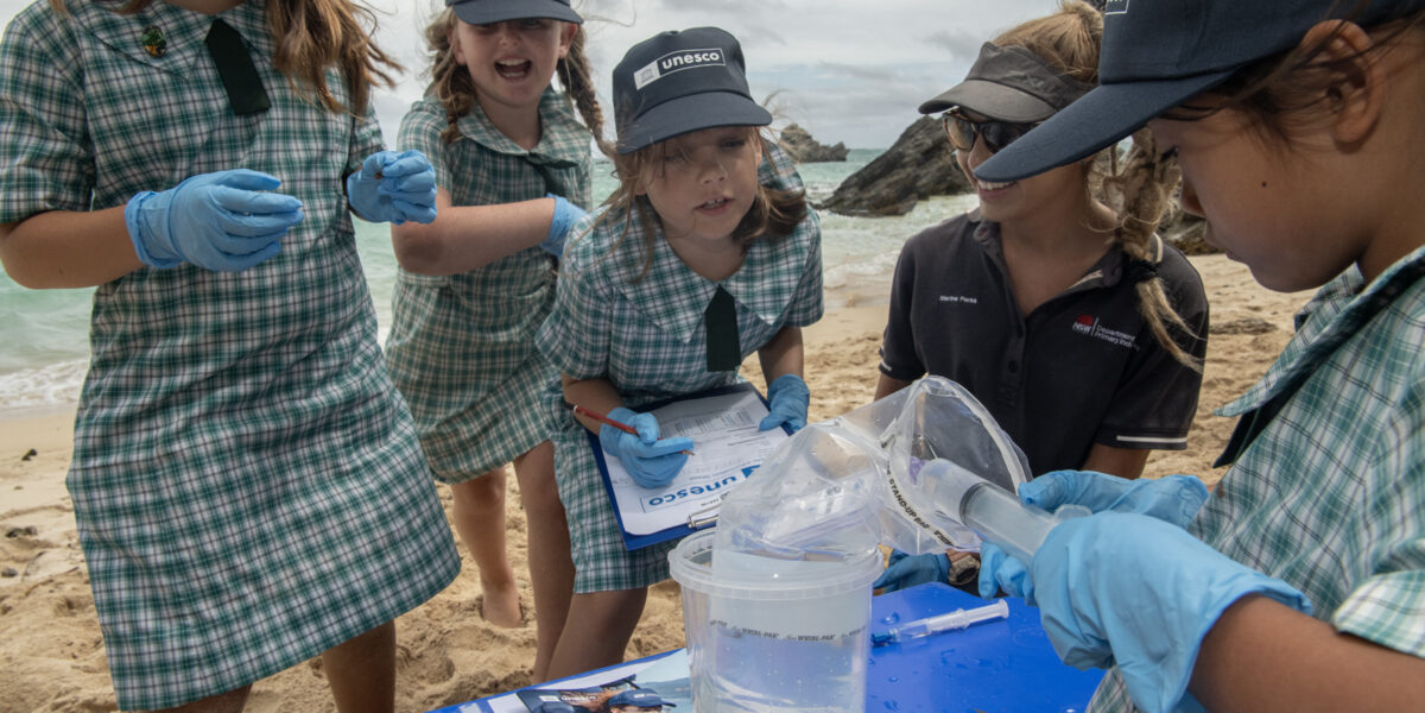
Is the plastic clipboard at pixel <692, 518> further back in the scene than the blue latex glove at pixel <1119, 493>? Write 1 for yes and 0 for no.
1
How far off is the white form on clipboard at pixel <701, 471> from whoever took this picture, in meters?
1.385 meters
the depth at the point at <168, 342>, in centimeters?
123.6 centimeters
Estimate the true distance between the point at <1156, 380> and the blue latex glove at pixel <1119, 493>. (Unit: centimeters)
47.0 centimeters
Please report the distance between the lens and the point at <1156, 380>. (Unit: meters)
1.418 meters
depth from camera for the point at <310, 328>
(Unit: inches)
52.0 inches
